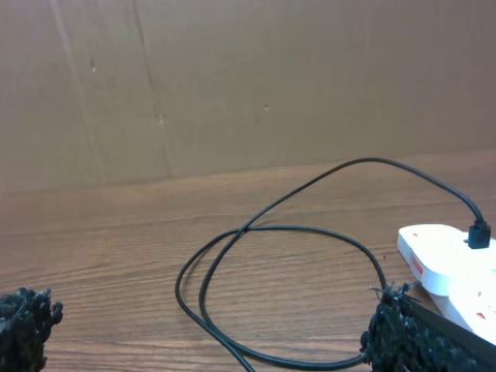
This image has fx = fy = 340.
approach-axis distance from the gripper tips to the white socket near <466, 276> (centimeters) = 14.1
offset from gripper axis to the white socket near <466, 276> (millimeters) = right by 201 / down by 106
